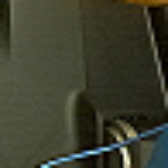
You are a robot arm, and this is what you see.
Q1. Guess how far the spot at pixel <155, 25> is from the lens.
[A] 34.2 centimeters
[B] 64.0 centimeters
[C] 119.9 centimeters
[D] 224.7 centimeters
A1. B

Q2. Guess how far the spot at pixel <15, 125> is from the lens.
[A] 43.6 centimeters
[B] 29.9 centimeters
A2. A

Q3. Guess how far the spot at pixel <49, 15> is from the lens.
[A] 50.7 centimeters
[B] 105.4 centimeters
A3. A

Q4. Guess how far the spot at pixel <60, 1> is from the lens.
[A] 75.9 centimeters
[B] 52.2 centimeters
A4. B

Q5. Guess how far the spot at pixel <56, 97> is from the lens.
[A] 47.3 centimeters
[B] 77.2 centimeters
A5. A

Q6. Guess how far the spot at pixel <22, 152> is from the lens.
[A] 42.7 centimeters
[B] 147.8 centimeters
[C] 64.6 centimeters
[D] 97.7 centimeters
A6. A

